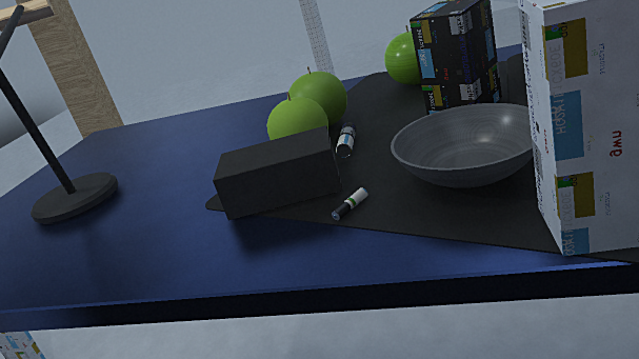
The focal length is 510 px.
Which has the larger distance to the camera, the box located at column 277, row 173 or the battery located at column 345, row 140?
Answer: battery
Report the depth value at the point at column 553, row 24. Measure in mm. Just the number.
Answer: 283
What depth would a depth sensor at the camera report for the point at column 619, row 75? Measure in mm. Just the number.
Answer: 292
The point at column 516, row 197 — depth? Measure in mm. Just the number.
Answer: 431
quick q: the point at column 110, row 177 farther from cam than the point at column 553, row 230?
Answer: Yes
